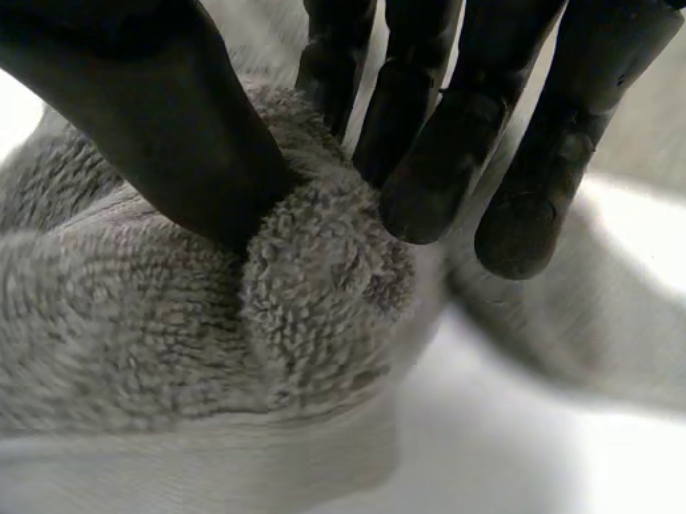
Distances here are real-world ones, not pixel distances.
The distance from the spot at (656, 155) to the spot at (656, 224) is 118 millimeters.
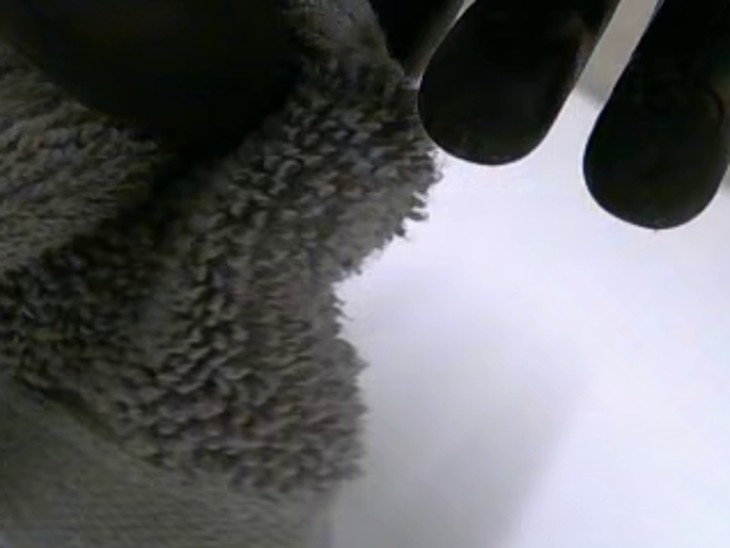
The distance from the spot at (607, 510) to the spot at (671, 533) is 28 millimeters.
